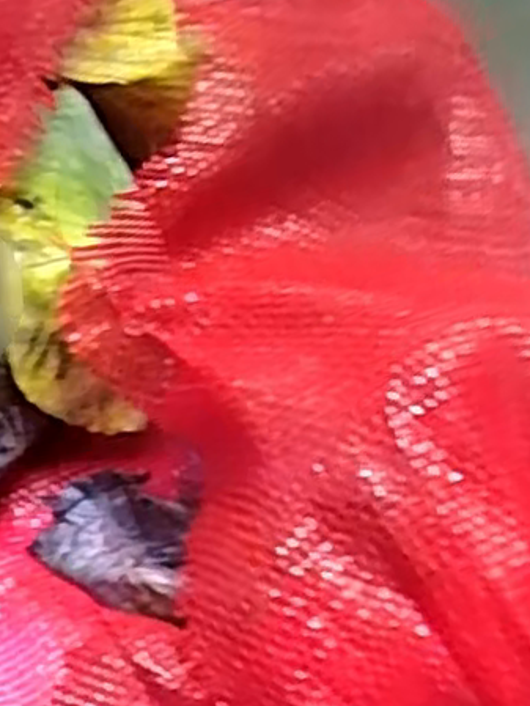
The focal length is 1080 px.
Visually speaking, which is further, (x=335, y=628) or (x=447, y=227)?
(x=447, y=227)

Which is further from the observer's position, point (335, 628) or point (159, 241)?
point (159, 241)

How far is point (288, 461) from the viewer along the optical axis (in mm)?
406

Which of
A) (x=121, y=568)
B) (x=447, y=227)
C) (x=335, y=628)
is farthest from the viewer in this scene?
(x=447, y=227)

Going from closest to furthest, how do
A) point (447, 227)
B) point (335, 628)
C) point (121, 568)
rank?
point (335, 628) → point (121, 568) → point (447, 227)

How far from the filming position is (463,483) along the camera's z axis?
38.5cm

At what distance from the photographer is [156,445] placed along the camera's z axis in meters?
0.541

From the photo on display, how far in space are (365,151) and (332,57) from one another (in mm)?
54

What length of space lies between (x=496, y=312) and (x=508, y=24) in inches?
43.43

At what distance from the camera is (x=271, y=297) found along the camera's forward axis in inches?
18.29

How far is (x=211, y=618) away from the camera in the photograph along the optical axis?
1.320ft

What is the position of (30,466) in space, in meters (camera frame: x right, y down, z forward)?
(-0.116, 0.056, 0.523)

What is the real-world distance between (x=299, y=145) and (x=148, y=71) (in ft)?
0.325

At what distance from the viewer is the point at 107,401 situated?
52.3 centimetres

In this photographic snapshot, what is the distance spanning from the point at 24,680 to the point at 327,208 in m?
0.298

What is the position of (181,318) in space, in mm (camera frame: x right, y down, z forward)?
(-37, -15, 476)

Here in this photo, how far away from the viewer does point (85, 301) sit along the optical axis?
483mm

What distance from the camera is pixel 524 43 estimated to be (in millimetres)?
1433

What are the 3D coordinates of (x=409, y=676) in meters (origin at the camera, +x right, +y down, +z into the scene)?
(0.050, 0.112, 0.376)

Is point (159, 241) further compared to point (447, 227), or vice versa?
point (447, 227)

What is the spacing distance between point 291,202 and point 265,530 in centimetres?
22.5

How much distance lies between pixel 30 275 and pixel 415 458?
0.655 feet

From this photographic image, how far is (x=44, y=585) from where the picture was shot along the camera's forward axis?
1.515 ft
